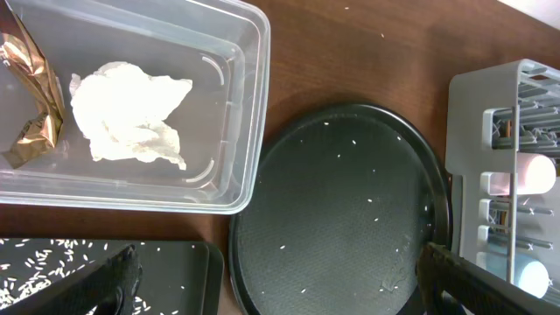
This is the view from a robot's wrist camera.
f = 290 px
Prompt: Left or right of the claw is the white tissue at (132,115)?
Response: left

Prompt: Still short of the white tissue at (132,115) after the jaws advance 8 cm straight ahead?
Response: yes

